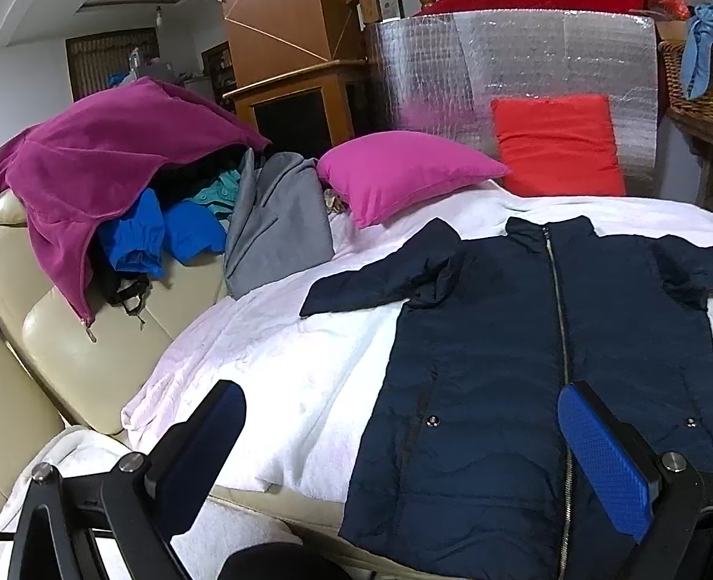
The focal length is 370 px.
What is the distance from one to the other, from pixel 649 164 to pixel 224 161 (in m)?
1.36

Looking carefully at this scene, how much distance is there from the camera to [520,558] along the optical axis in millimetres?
252

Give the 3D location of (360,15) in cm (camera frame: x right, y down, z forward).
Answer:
(-1.5, -103.3, 111.3)

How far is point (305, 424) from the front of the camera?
1.438ft

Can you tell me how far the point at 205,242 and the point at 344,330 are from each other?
0.38 meters

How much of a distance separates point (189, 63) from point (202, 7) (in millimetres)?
861

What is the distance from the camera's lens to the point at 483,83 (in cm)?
103.5

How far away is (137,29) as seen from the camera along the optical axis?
10.894 feet

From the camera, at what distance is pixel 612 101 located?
87.7cm

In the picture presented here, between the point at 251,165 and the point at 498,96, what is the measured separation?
829mm

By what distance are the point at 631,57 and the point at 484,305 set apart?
1045 millimetres

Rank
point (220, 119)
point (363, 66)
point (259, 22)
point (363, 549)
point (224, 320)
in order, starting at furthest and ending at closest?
point (363, 66)
point (259, 22)
point (220, 119)
point (224, 320)
point (363, 549)

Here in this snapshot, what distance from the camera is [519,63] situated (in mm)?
948

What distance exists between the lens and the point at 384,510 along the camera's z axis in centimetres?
33.0

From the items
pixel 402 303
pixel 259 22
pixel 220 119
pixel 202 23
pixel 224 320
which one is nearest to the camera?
pixel 402 303

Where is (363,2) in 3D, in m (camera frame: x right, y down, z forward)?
(-0.009, -1.035, 1.032)

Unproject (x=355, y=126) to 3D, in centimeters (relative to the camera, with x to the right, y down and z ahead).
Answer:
(-1.3, -54.0, 113.6)

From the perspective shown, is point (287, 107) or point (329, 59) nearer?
point (329, 59)

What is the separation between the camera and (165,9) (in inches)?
133.58

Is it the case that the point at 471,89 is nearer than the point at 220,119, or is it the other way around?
the point at 220,119

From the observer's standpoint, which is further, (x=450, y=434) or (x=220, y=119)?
(x=220, y=119)

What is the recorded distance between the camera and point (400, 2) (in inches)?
139.04

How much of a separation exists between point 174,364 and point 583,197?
1032 mm
